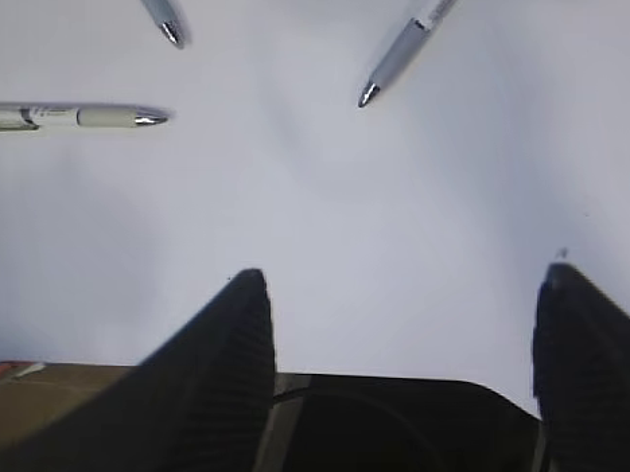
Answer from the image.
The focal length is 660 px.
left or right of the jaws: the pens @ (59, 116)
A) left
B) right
A

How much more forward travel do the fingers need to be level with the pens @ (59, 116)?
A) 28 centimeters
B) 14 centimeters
A

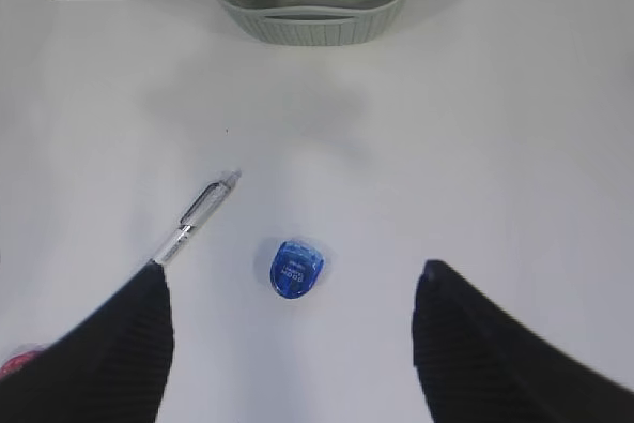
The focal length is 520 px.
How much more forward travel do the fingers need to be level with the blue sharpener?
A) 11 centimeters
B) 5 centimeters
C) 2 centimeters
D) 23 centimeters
D

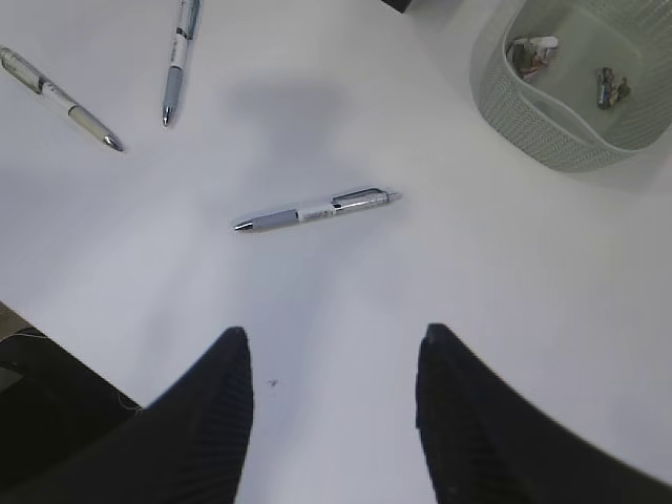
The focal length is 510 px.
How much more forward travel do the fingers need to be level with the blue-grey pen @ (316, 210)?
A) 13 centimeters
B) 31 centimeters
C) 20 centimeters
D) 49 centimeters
B

